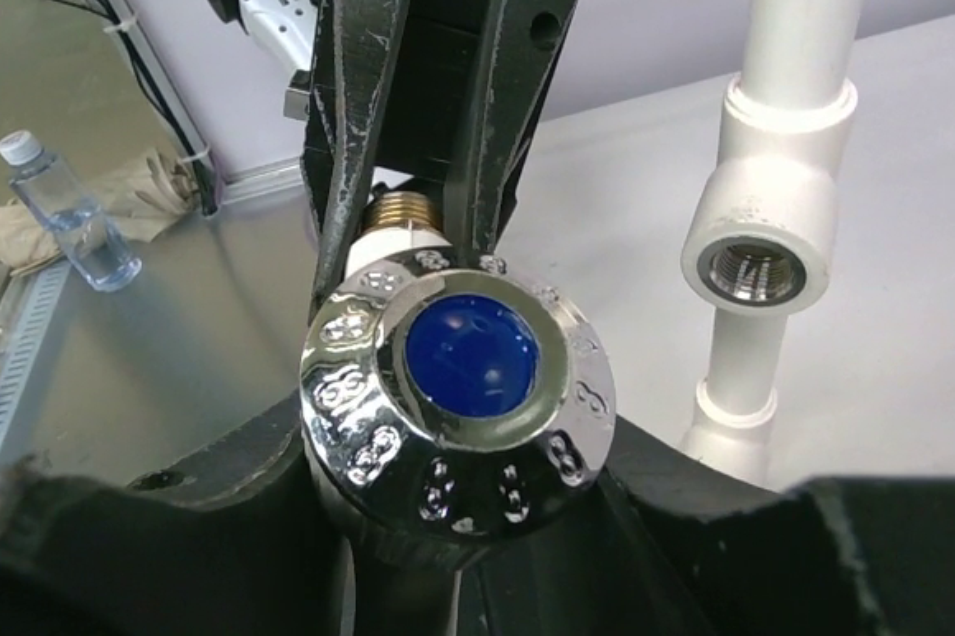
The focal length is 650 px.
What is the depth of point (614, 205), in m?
0.652
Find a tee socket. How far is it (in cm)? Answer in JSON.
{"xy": [768, 257], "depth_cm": 17.8}
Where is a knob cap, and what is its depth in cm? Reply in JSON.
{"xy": [460, 358], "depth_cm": 9.1}
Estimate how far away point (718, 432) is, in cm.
27.4
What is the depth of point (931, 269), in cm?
52.2
